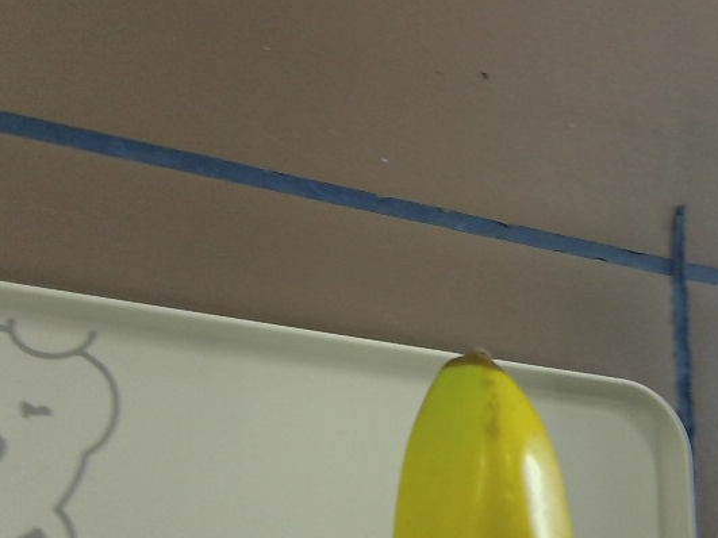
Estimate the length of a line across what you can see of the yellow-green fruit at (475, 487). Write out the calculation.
Actual size ≈ 3.8 cm
Endpoints: (399, 487), (563, 487)
Size in the image = 563 − 399 = 164 px
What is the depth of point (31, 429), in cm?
23.5
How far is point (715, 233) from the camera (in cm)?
35.6
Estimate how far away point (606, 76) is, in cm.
36.4
